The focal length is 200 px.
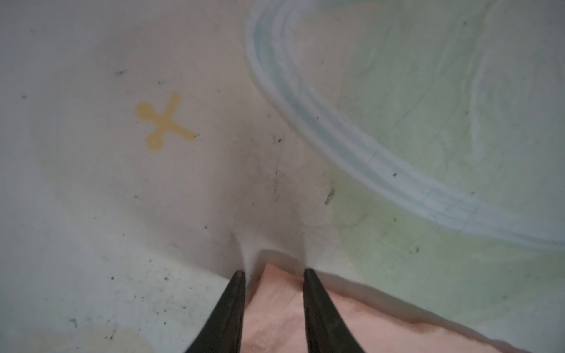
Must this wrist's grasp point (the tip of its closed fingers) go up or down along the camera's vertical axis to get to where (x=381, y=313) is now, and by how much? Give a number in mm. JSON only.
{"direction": "down", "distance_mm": 25}

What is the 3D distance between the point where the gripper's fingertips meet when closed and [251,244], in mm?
20

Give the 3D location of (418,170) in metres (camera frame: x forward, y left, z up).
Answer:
(0.098, -0.071, 0.000)

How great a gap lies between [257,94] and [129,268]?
0.095m

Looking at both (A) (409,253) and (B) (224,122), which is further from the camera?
(A) (409,253)

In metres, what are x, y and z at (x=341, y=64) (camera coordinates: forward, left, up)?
(0.084, -0.028, 0.042)

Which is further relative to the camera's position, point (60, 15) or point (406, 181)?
point (406, 181)

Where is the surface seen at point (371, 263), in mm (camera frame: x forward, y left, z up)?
(105, -51, -46)

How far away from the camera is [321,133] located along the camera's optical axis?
89 mm

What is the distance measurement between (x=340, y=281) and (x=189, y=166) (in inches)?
3.68

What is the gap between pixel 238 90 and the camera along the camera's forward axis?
0.082 m

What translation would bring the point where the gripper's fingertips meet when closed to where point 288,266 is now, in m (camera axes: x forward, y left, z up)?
(0.007, -0.007, 0.005)

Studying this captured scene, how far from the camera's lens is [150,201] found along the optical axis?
87mm

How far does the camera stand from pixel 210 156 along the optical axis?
0.086 m

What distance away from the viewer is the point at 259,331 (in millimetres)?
105

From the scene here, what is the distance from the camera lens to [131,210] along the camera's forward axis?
8.7cm

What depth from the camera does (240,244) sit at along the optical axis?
95 mm

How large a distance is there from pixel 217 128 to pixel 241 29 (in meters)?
0.037

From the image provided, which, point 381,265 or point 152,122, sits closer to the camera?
point 152,122

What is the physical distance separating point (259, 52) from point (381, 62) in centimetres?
5.3

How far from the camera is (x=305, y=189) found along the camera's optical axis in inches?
3.68

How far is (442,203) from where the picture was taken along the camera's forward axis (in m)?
0.103

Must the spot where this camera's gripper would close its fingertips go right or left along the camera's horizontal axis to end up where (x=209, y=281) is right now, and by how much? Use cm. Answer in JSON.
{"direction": "left", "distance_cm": 3.2}

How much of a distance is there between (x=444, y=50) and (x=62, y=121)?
16.1 cm

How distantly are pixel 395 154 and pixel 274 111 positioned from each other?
0.199ft
